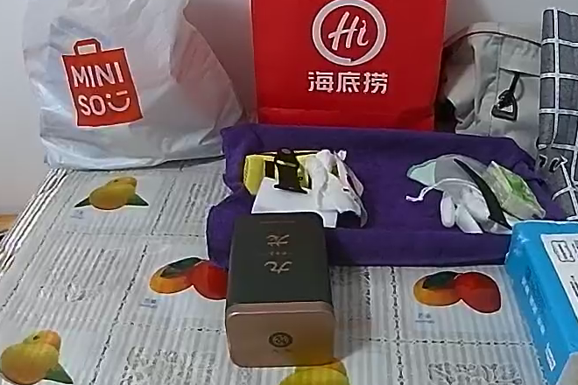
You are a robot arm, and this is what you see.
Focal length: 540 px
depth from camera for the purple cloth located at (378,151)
about 66 cm
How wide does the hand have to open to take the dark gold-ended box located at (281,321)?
about 8 cm
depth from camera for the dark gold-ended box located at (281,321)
about 39 cm
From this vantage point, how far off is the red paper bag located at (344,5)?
about 57 cm
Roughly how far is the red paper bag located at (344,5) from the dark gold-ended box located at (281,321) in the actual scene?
about 38 cm
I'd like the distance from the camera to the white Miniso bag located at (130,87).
about 53 cm
